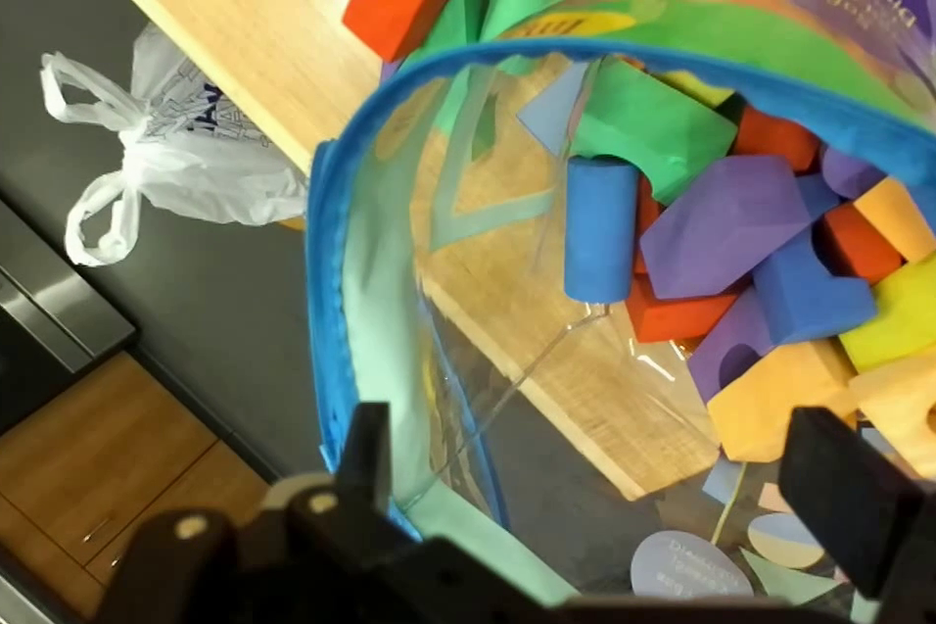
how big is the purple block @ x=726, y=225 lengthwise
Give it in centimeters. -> That's around 8.4 cm.
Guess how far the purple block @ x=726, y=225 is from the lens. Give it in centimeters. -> Its depth is about 31.8 cm.
